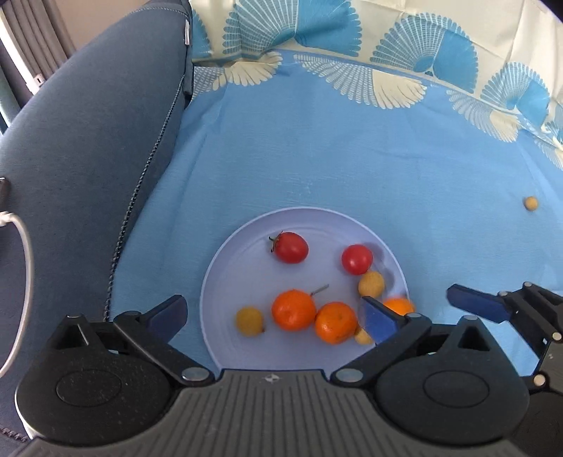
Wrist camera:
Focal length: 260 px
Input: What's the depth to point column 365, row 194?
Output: 29.6 cm from the camera.
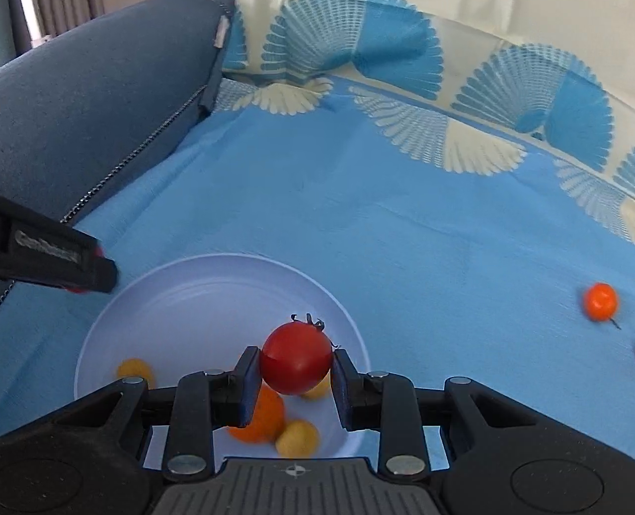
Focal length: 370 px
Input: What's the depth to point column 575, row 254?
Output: 34.0 cm from the camera.
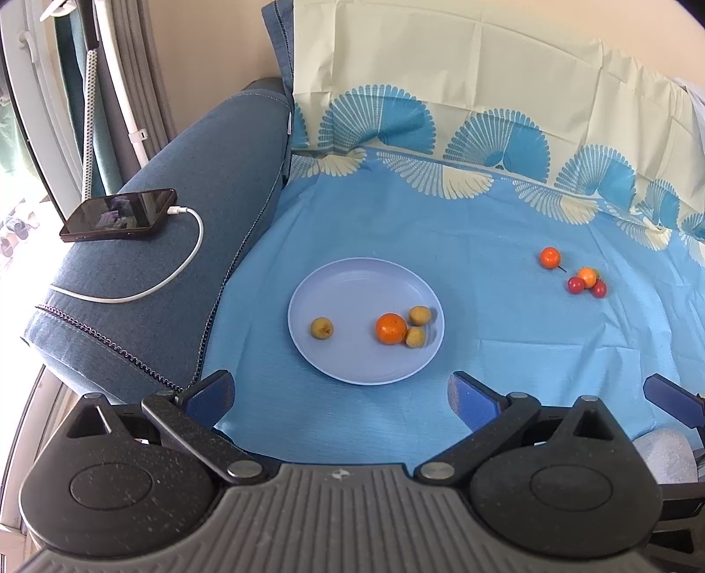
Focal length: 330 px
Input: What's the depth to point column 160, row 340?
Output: 27.5 cm from the camera.
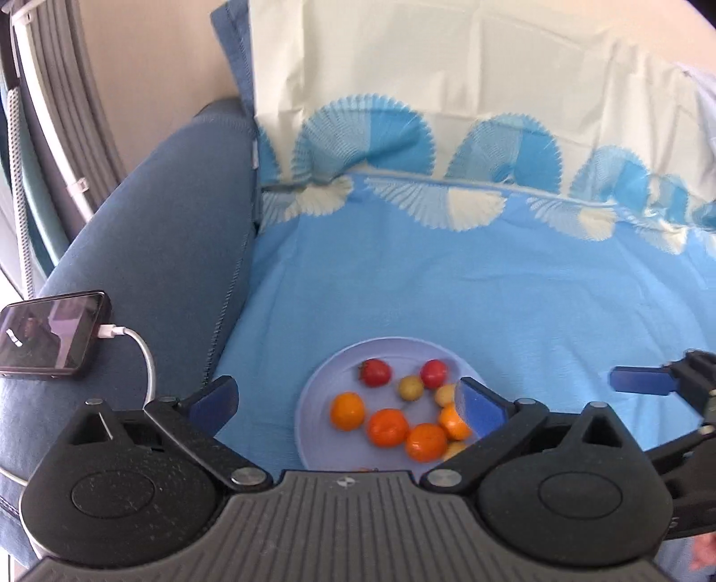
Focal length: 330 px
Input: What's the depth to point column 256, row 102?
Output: 47.4 cm from the camera.
